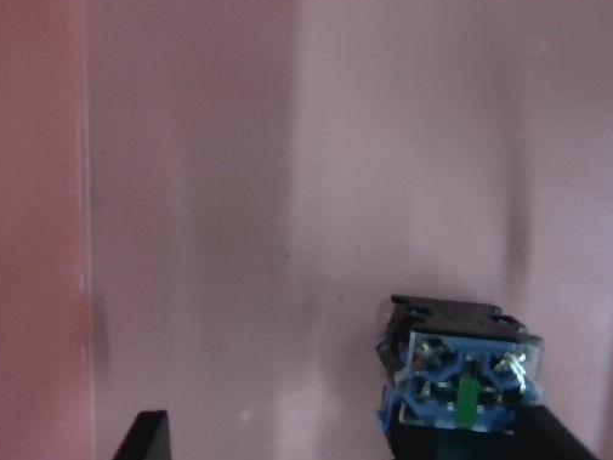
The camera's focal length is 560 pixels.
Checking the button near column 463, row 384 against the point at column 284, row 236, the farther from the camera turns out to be the point at column 284, row 236.
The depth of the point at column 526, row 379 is 13 centimetres.
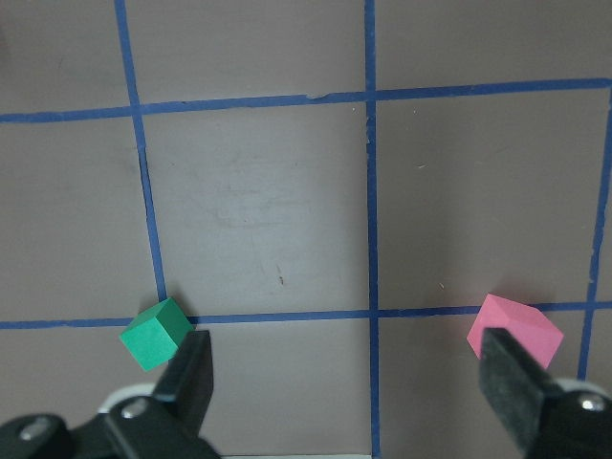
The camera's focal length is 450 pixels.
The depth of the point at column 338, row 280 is 50 centimetres.
